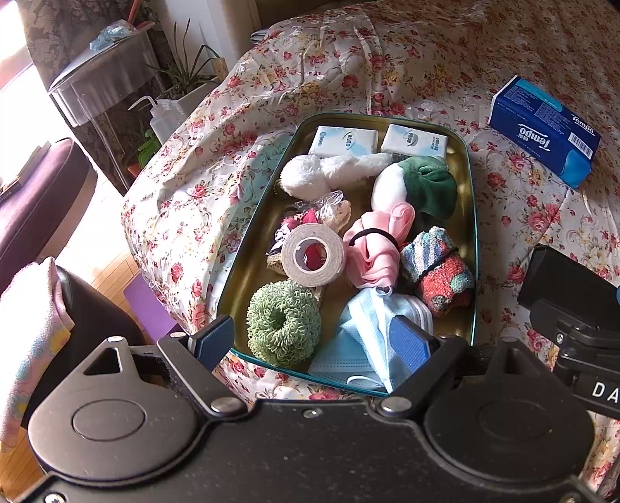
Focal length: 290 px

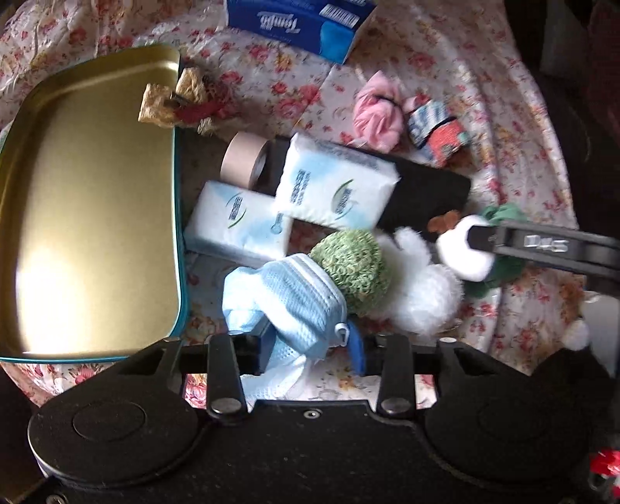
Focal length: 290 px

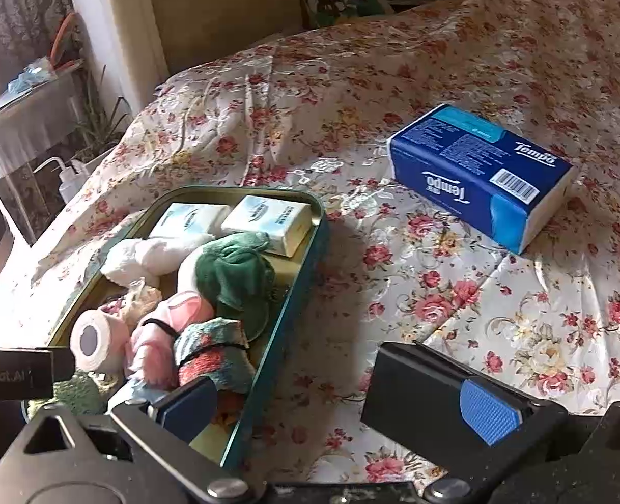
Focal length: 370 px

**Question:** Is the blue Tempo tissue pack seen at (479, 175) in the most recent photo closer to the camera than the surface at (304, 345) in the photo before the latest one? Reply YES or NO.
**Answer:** NO.

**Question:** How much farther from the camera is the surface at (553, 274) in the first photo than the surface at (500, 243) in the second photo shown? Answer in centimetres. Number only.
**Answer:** 6.2

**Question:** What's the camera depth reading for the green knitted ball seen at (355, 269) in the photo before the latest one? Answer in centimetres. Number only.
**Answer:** 15.9

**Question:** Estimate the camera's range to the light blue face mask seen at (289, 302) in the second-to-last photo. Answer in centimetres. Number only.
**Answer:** 13.5

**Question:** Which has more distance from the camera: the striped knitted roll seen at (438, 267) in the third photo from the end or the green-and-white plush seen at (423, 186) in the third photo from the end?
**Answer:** green-and-white plush

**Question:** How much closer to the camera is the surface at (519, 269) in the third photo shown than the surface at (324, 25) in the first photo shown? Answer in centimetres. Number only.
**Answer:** 6.5

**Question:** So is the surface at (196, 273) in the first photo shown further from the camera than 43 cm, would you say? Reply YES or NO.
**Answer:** NO.

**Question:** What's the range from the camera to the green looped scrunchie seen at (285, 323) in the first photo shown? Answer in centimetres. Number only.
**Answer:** 18.9

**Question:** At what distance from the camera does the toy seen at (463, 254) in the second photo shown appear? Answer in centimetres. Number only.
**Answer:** 20.1

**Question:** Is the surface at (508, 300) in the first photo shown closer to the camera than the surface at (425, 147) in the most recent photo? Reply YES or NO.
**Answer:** YES.

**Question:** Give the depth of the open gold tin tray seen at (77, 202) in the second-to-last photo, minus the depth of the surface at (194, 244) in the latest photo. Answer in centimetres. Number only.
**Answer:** -13.0

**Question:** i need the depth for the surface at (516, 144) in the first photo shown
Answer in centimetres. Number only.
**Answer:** 30.5

